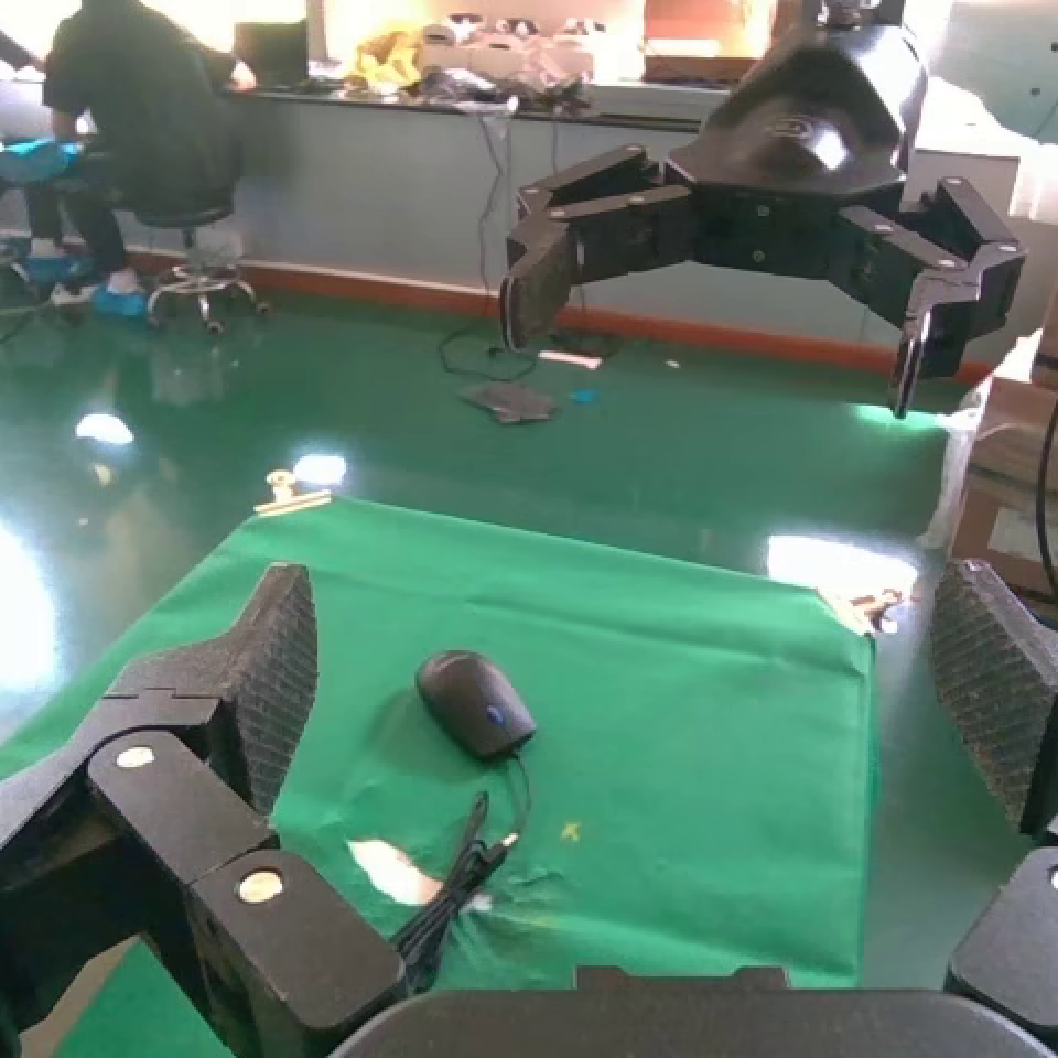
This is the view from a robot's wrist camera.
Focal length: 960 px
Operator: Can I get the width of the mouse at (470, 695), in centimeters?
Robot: 5.7 centimeters.
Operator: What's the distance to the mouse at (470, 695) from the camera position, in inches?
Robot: 27.5 inches.
